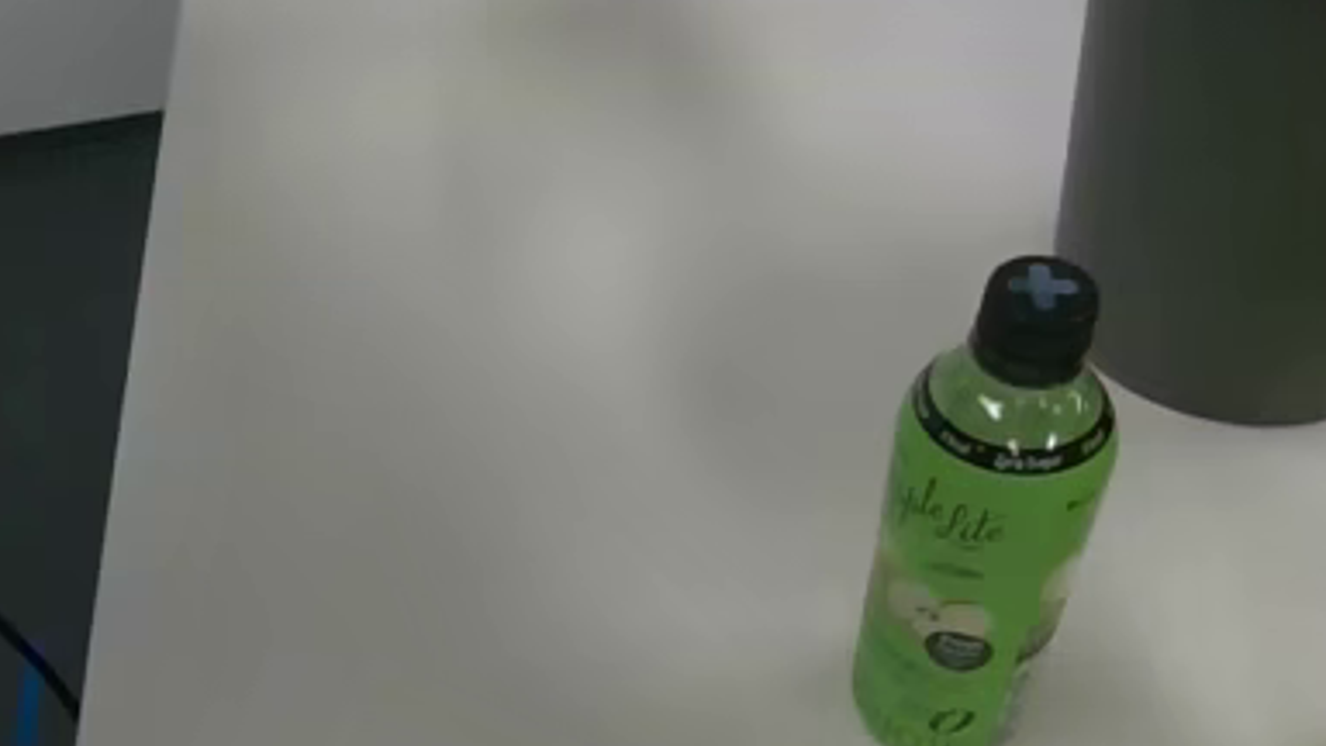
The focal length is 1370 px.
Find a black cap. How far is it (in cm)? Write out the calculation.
Pixel: (1027, 319)
Edge pixels: (1018, 386), (1055, 257)
Apparent size = √((1055 − 1018)² + (386 − 257)²) = 134 px
Real size ≈ 3.7 cm
Depth = focal length × real size / apparent size = 1370 × 3.7 / 134 = 37.8 cm
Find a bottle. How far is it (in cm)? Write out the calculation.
Pixel: (992, 481)
Edge pixels: (889, 476), (1081, 543)
Apparent size = √((1081 − 889)² + (543 − 476)²) = 203 px
Real size ≈ 5.9 cm
Depth = focal length × real size / apparent size = 1370 × 5.9 / 203 = 39.8 cm
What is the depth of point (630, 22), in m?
0.85
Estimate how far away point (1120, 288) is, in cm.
58.3
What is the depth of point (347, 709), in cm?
52.5
